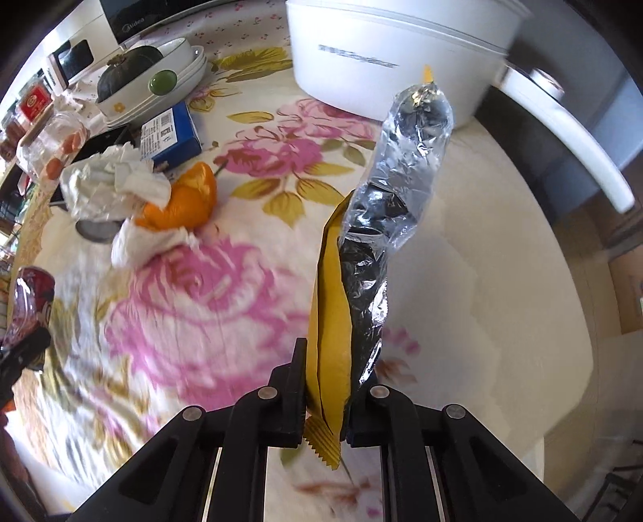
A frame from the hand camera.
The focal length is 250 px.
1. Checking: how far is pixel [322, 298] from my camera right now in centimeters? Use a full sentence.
Pixel [322, 298] lies at roughly 8 cm from the camera.
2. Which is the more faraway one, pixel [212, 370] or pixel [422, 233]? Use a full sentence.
Of pixel [212, 370] and pixel [422, 233], the one sitting further away is pixel [422, 233].
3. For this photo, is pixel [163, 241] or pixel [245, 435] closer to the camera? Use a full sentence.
In this photo, of pixel [163, 241] and pixel [245, 435], the one closer to the camera is pixel [245, 435].
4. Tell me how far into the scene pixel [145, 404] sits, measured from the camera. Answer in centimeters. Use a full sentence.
The depth of pixel [145, 404] is 13 cm.
